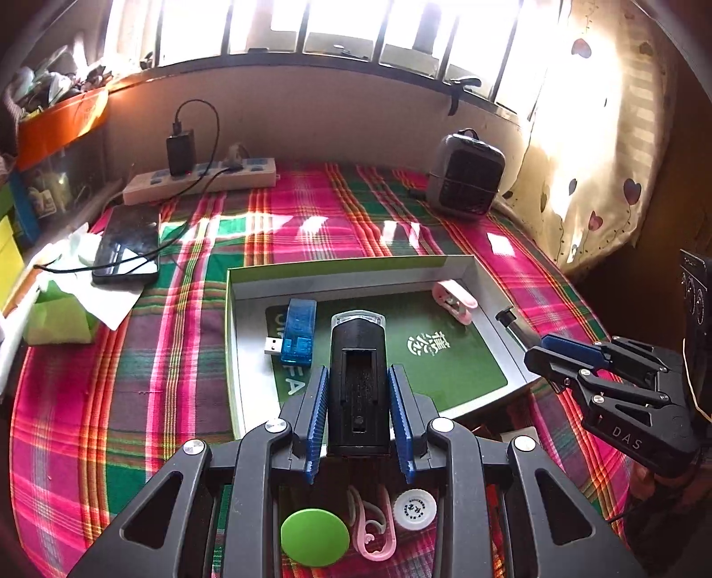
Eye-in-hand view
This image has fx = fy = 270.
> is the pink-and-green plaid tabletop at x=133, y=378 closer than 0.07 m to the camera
no
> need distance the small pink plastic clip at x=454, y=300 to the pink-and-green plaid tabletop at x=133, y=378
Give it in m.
It's about 0.287 m.
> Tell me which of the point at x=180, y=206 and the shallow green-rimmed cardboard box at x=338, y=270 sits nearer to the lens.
The shallow green-rimmed cardboard box at x=338, y=270 is nearer.
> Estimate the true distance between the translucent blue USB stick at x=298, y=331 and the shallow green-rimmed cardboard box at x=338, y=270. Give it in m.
Looks like 0.068 m.
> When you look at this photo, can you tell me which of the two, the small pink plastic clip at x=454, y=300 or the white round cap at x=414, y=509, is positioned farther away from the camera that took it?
Looks like the small pink plastic clip.
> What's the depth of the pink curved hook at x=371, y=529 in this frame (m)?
Looks like 0.115 m.
